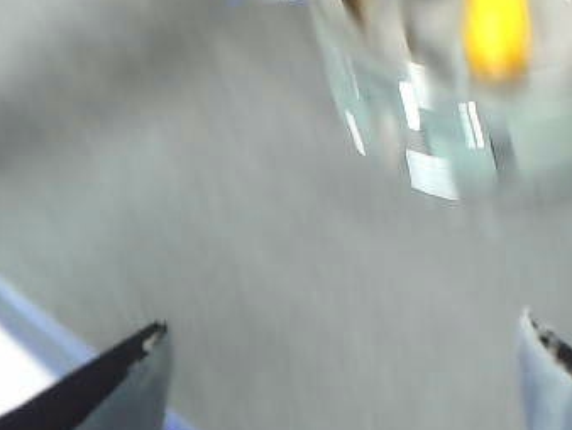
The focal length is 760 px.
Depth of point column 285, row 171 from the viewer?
54.0 cm.
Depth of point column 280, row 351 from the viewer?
49.4 cm.
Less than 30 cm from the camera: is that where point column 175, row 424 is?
No.
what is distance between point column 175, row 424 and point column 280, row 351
7.9 cm.
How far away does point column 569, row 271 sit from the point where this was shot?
46.5 cm.
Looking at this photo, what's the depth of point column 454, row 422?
45.1 cm.
